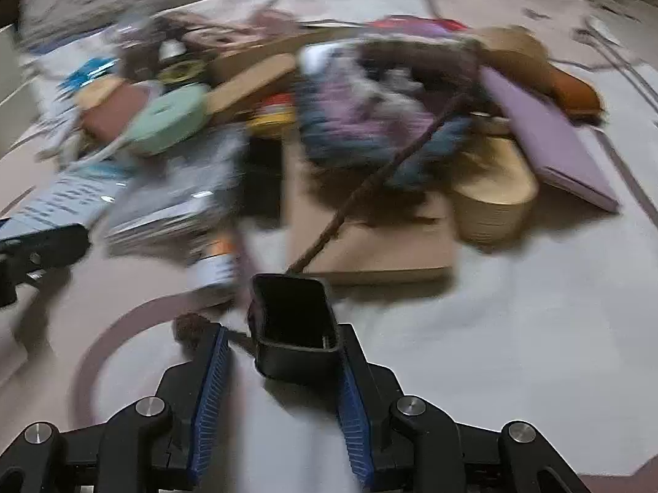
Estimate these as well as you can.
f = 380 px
Prompt: Would 'it's to the left of the purple notebook' be a correct hint for locating the crochet pouch in this photo?
Response: yes

Prompt: If the goal is to get the purple notebook nearer the photo's vertical midline, should I tap its right or left side?
Response: right

